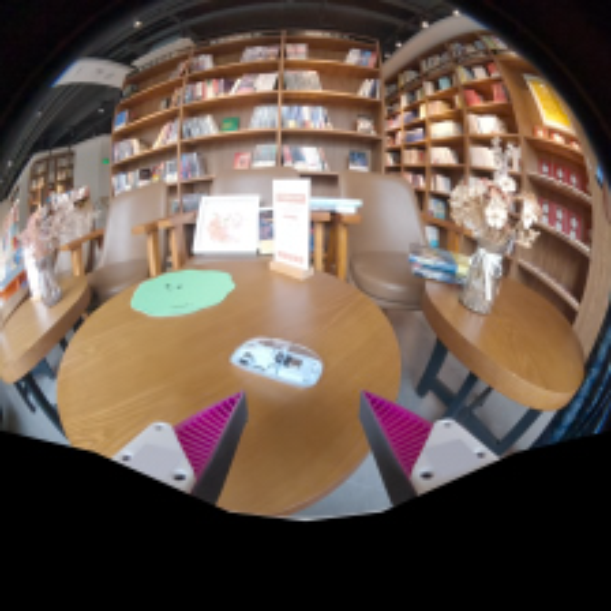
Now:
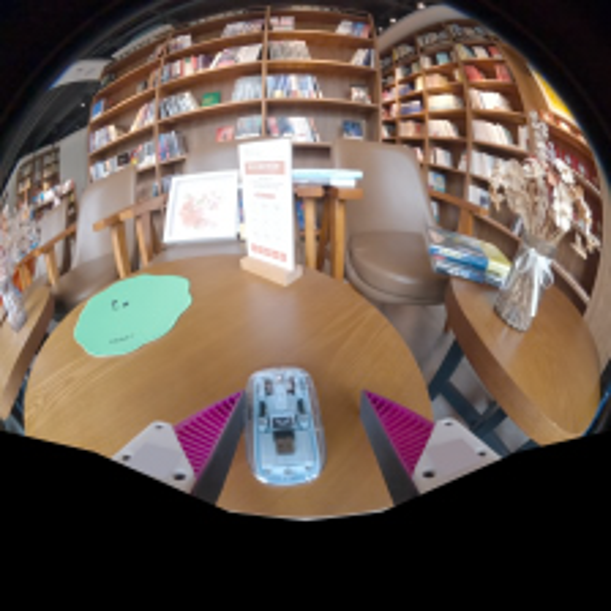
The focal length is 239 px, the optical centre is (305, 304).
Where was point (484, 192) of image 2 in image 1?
hidden
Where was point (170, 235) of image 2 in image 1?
[199, 247]
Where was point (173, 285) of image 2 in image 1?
[217, 276]
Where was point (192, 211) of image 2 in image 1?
[218, 227]
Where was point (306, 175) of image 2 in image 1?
[317, 204]
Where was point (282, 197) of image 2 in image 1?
[302, 219]
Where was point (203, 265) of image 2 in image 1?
[239, 266]
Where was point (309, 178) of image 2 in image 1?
[319, 206]
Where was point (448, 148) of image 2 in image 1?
[448, 175]
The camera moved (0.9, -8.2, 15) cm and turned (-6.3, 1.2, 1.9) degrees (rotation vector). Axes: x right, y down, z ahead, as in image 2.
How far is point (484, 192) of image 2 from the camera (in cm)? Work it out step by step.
In image 1: hidden, so can't triangulate
Estimated depth ≈ 153.9 cm
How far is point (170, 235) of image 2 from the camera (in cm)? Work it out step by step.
In image 1: (199, 247)
Lens distortion: too large to triangulate
Estimated depth ≈ 78.3 cm
